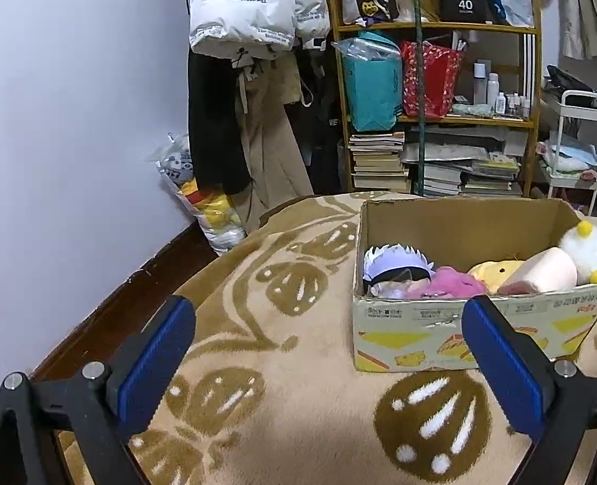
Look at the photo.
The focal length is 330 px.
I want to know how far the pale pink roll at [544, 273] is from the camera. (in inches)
Depth: 8.7 inches.
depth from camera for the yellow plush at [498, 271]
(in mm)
Around 318 millimeters.
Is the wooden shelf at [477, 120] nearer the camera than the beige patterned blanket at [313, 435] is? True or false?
false
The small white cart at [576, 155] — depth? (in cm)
I'd say 75.3 centimeters.
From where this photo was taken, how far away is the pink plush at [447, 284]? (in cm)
It's about 29.2 centimeters away.
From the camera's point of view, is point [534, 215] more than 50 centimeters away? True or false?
false
